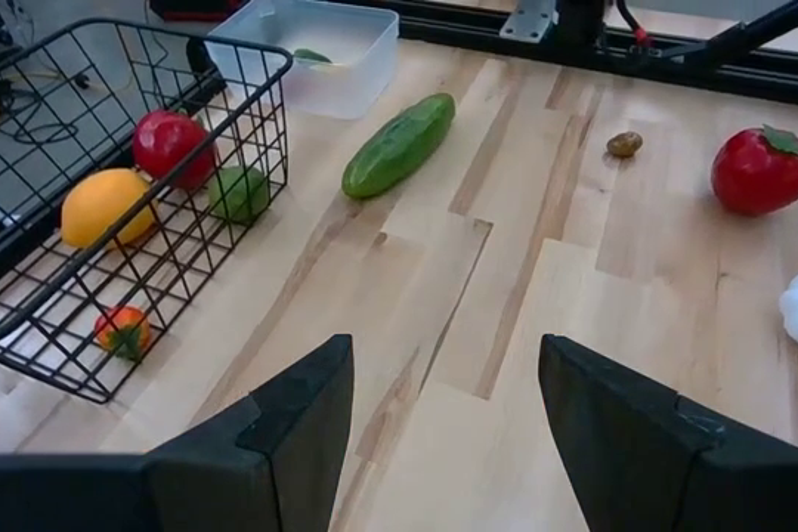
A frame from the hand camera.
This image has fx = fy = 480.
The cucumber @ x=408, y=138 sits 17.2 in from the camera.
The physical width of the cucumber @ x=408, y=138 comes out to 2.0 in.
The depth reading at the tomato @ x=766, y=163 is 14.3 in.
